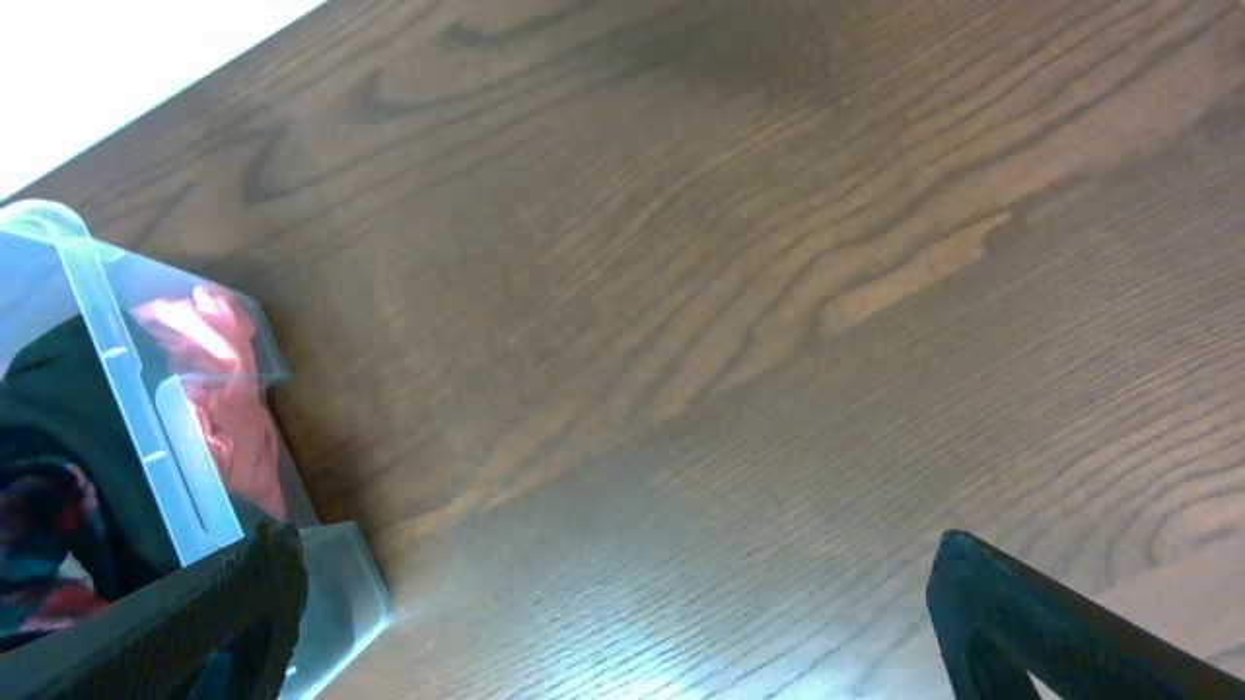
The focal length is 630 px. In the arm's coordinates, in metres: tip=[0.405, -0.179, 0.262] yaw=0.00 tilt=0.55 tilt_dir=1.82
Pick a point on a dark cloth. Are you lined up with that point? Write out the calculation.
Dark cloth: pixel (63, 419)
Where the gripper would land: (692, 459)
Error right in the image: about -0.309 m
Error up in the image: about 0.022 m
Image right, in the arm's axes = (cos(yaw), sin(yaw)) = (cos(0.00), sin(0.00)) = (1.000, 0.000)
Image up, in the arm's axes = (-sin(yaw), cos(yaw)) = (0.000, 1.000)
Move = error right * image right + error up * image up = -0.309 * (1.000, 0.000) + 0.022 * (0.000, 1.000) = (-0.309, 0.022) m
Target = tip + move = (0.405, -0.179) + (-0.309, 0.022) = (0.096, -0.157) m
Distance to move = sqrt((-0.309)^2 + 0.022^2) = 0.310 m
Lined up (within 0.02 m)? 0.310 >= 0.02, so no
